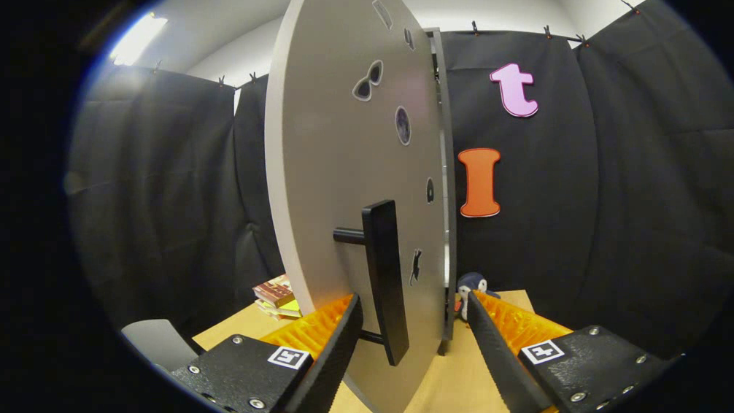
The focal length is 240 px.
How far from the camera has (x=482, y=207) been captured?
793 millimetres

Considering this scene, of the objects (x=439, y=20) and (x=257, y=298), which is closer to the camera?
(x=439, y=20)

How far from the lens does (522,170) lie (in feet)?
2.33

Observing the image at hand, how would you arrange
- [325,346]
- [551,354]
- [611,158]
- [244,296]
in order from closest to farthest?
[551,354] → [325,346] → [611,158] → [244,296]

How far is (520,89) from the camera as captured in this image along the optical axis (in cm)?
64.9

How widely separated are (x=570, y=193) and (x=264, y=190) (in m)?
1.34

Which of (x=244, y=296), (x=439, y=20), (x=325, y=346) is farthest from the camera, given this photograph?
(x=244, y=296)

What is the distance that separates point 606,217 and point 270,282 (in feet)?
4.43

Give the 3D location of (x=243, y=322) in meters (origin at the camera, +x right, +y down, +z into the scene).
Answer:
(-0.503, 0.501, 0.725)

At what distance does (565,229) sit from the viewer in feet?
2.18

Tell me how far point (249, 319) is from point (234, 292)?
0.38 metres

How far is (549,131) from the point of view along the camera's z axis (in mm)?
638

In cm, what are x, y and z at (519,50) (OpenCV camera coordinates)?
(56.3, -72.1, 60.4)

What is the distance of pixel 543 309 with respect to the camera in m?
0.74

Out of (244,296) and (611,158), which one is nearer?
(611,158)

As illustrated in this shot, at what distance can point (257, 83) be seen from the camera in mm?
1067

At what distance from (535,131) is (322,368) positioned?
3.060 feet

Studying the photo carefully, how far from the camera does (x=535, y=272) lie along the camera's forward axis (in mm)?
740

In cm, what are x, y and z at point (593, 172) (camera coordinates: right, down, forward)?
(82.3, -13.9, 57.7)

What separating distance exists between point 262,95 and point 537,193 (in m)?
1.38

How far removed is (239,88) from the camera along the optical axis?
1.13 m

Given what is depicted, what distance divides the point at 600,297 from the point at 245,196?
178.2 cm

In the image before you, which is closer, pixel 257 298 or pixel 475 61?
pixel 475 61
